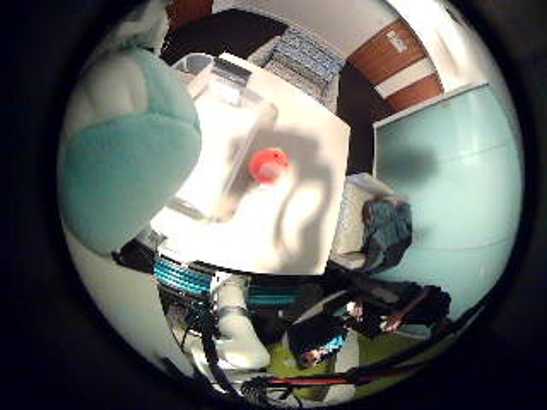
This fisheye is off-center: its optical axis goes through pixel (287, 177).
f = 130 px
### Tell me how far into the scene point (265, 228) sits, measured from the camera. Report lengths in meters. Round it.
0.4 meters.

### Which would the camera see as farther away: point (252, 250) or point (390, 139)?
Point (390, 139).

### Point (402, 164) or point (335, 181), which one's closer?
Point (335, 181).

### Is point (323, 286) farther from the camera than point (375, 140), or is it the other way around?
Point (375, 140).

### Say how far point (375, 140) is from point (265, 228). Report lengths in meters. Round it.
2.8 meters.

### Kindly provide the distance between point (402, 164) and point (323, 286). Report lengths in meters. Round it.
2.2 meters.

